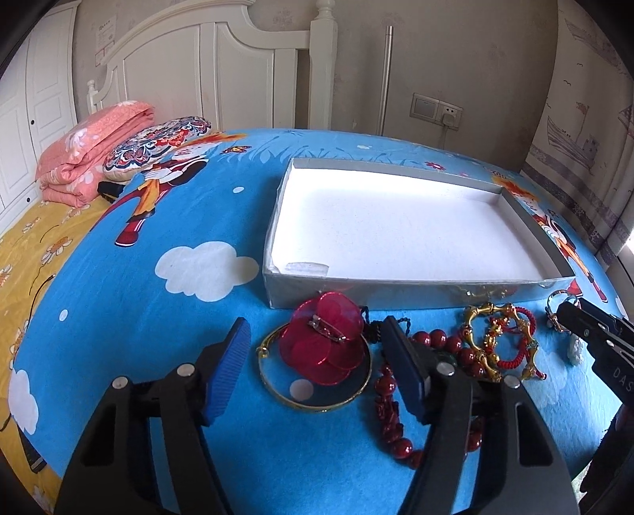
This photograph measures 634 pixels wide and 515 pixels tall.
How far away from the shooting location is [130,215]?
0.746 feet

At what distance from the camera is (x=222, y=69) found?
64.9cm

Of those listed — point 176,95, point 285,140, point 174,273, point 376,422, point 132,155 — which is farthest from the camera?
point 176,95

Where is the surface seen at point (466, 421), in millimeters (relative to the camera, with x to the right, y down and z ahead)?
(41, 44, 47)

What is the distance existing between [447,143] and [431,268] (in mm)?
751

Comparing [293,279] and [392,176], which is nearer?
[293,279]

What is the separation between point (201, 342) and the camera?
0.131 meters

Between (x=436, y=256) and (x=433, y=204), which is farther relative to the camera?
(x=433, y=204)

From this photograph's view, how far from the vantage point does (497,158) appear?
65.3 centimetres

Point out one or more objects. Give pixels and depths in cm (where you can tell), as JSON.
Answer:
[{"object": "red bead bracelet", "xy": [389, 399]}, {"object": "red flower brooch", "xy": [323, 343], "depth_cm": 11.5}, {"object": "white headboard", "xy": [206, 66], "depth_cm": 64.6}, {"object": "gold bangle", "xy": [317, 401]}, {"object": "shallow grey box", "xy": [444, 290], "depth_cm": 13.9}]

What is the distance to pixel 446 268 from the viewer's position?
184 millimetres

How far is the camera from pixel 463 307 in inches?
6.21

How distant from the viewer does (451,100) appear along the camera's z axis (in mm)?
589

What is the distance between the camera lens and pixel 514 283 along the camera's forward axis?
136mm

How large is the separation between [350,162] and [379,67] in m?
0.635

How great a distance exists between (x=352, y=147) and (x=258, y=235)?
27.6 centimetres

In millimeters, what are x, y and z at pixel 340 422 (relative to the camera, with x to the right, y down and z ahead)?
(12, 82, 105)

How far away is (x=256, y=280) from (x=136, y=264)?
0.117 metres
